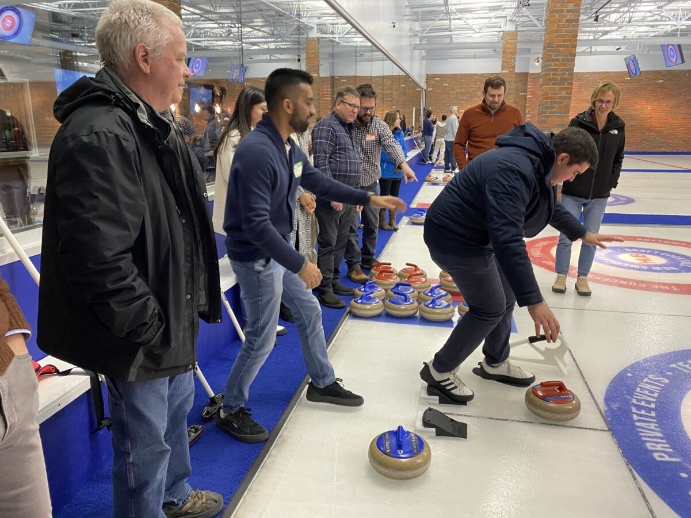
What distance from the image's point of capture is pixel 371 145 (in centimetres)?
450

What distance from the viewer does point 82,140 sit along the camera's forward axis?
1.08 m

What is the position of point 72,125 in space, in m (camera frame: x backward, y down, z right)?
(-1.11, -0.31, -0.64)

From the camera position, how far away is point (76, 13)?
3.49 m

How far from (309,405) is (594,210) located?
10.5ft

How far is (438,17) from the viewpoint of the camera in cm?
1780

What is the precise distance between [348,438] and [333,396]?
11.4 inches

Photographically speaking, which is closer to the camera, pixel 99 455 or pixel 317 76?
pixel 99 455

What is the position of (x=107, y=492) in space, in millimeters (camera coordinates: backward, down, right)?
(-1958, 964, -979)

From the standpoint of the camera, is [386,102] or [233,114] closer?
[233,114]

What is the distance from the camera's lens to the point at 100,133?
109cm

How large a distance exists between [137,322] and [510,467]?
179 centimetres

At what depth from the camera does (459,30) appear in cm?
1980

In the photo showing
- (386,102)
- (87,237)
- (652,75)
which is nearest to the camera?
(87,237)

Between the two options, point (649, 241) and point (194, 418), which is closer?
point (194, 418)

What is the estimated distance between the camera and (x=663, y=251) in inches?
232

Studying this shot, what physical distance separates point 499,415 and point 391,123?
666 cm

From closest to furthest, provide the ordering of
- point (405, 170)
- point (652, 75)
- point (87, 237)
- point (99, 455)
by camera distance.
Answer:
point (87, 237)
point (99, 455)
point (405, 170)
point (652, 75)

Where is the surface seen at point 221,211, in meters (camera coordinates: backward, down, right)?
(-3.10, -0.31, -0.81)

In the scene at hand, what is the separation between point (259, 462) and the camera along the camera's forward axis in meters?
2.13

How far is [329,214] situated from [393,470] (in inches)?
91.4

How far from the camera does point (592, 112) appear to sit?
4.16 meters

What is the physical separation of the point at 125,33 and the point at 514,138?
1728 mm
